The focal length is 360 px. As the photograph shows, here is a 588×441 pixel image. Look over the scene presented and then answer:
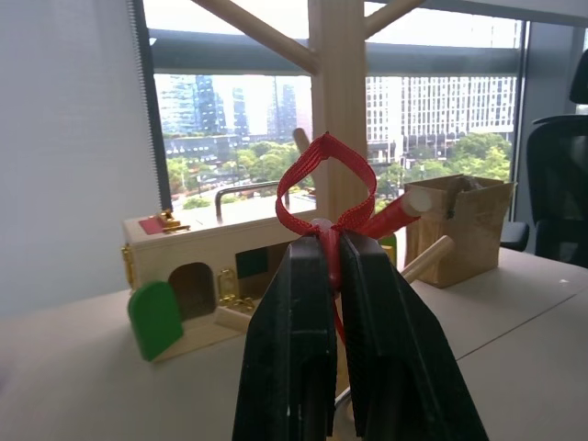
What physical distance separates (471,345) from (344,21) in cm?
35.3

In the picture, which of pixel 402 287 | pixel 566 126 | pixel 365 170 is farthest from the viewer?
pixel 566 126

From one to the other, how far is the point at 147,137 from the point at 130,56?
0.461 feet

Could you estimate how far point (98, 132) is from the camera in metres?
0.631

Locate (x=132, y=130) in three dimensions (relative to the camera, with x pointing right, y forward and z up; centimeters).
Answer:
(-29.4, 66.0, 16.8)

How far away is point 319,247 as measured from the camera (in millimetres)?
84

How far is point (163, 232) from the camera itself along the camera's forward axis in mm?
372

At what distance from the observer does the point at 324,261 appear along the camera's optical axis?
0.078 meters

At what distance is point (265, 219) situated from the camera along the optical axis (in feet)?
1.343

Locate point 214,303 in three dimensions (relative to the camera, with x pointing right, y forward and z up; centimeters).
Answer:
(-8.5, 39.1, -8.8)

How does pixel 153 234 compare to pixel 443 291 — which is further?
pixel 443 291

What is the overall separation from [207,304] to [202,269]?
4.1 cm

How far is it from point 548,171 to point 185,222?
1.014 m

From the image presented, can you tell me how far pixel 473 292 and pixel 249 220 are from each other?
1.068 feet

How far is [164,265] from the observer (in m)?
0.361

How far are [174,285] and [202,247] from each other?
0.065 metres

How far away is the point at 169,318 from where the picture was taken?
0.355m

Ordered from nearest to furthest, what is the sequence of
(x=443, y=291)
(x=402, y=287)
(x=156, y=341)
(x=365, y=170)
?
1. (x=402, y=287)
2. (x=365, y=170)
3. (x=156, y=341)
4. (x=443, y=291)

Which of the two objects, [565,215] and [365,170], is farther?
[565,215]

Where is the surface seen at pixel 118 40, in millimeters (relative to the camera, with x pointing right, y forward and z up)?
(-300, 614, 310)

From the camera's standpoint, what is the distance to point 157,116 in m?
0.683

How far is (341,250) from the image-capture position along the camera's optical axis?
90 millimetres
